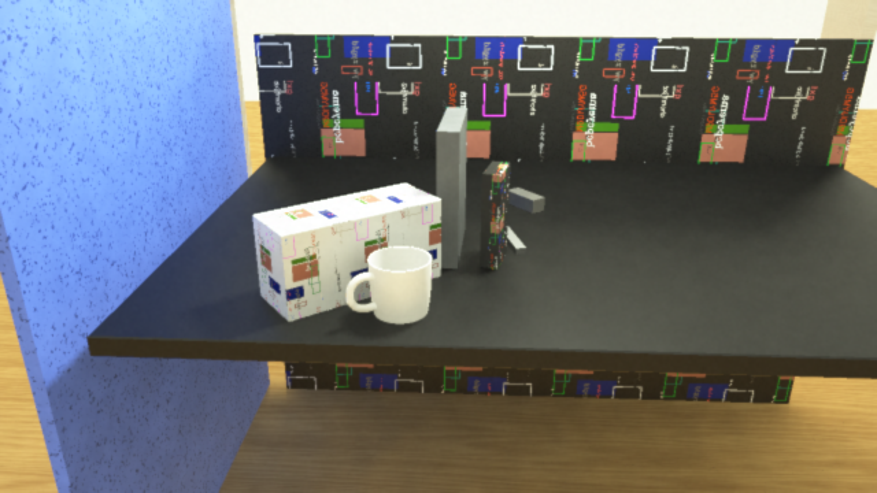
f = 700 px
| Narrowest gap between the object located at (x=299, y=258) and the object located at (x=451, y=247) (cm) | 1 |
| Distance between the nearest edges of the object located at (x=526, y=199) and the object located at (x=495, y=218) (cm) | 19 |
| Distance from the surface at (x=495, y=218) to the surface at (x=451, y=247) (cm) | 8 |
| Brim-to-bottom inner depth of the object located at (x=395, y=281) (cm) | 7 |
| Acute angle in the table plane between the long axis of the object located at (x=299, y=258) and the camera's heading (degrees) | 54 |
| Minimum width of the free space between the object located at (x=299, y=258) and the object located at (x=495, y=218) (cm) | 7 |
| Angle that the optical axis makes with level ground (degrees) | 23 |
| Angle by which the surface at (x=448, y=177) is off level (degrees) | 90 |
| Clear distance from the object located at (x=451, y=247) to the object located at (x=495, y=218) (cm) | 3 |
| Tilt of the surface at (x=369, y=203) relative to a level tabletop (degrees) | 0 |
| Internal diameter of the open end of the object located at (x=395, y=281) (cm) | 8 |
